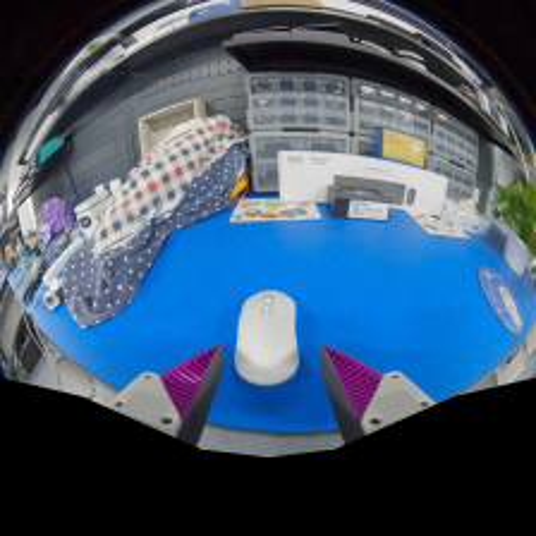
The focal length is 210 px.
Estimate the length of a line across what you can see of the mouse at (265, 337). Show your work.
Physical span ≈ 5.7 cm
Endpoints: (238, 337), (295, 337)
Apparent span = 295 − 238 = 57 px
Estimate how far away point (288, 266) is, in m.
0.32
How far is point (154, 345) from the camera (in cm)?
21.5
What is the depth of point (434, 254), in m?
0.33
